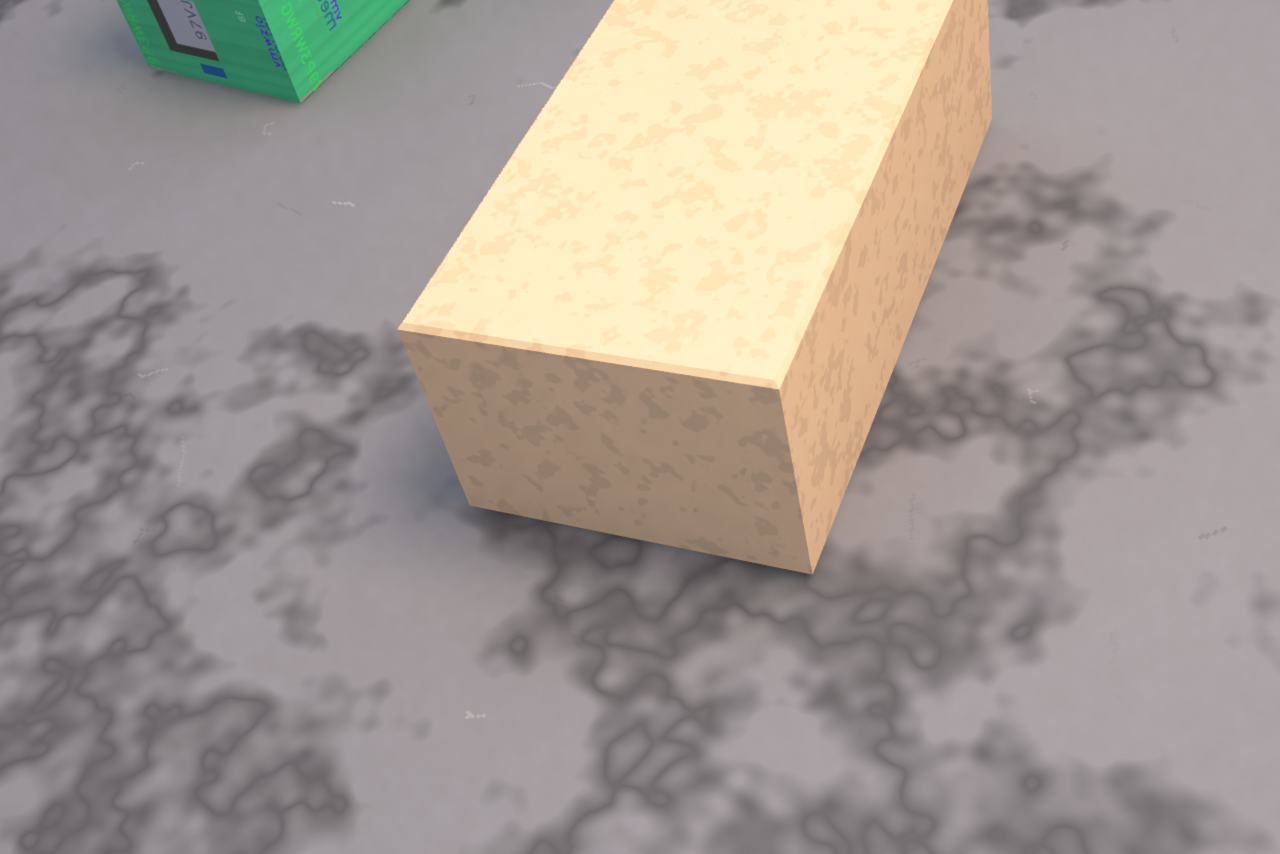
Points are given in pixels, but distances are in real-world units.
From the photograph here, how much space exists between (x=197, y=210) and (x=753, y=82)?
0.134 m

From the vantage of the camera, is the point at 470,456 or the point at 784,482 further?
the point at 470,456

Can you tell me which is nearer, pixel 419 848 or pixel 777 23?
pixel 419 848

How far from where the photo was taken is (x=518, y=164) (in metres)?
0.256

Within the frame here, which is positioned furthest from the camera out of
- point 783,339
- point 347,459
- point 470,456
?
point 347,459

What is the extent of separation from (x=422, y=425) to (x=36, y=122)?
151 mm

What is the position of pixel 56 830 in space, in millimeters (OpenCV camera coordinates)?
(-85, 59, 238)

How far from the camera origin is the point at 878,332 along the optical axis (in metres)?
0.255

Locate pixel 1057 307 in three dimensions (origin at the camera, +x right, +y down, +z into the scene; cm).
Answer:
(7.0, -2.0, 27.1)

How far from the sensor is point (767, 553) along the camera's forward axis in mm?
243

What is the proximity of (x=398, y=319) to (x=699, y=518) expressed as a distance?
0.086m

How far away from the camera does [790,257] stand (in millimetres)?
229

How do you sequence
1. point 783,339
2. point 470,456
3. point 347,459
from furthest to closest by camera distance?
point 347,459 → point 470,456 → point 783,339

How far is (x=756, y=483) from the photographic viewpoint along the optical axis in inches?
9.08

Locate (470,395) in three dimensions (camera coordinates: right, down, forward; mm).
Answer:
(-25, -5, 241)

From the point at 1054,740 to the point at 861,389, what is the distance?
6.2 cm

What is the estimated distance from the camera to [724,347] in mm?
219

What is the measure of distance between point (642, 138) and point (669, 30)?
2.9cm

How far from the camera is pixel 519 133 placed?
33.3 centimetres

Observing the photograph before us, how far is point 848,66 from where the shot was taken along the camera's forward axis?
0.843 feet

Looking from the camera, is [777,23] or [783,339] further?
[777,23]

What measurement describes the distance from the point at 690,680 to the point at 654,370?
0.153ft

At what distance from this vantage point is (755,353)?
21.8 centimetres
